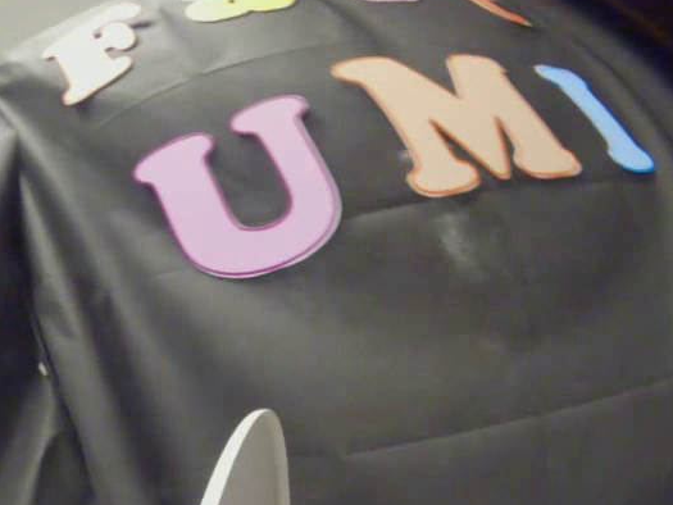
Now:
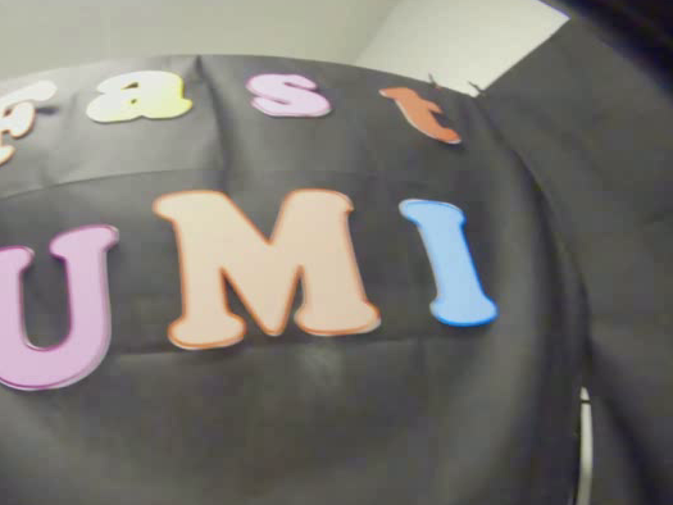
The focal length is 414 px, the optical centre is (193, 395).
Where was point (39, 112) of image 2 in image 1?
[134, 27]
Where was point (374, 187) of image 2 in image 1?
[505, 56]
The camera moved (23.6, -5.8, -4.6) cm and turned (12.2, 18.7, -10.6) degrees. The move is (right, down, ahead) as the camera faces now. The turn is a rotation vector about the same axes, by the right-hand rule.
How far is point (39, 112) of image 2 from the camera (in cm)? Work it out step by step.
Match in image 1: (134, 27)
Lens distortion: too large to triangulate
Depth ≈ 69.3 cm
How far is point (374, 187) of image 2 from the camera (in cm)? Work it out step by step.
Match in image 1: (505, 56)
Lens distortion: too large to triangulate
Depth ≈ 66.8 cm
